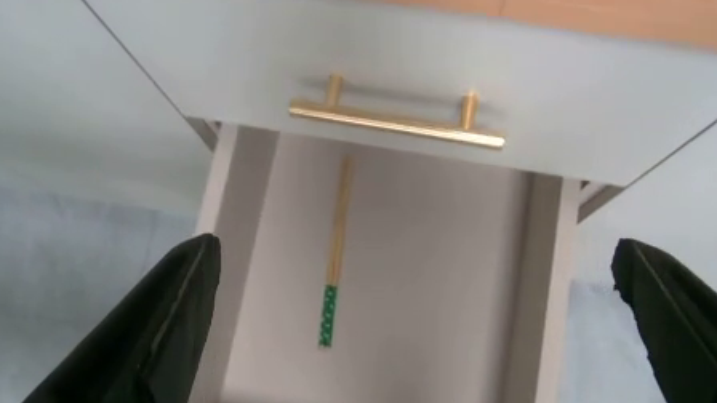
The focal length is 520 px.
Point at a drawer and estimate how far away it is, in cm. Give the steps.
Position in the image: (596, 103)
Opposite edges: (112, 31), (707, 125)
Size in the image = √((707 - 112)² + (125 - 31)²) = 602 px
Actual size ≈ 38.0 cm
Distance from the camera = focal length · actual size / size in the image = 520 · 38.0 / 602 = 32.8 cm
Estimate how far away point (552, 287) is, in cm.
46.4
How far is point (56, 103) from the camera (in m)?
0.45
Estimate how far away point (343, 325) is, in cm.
59.4
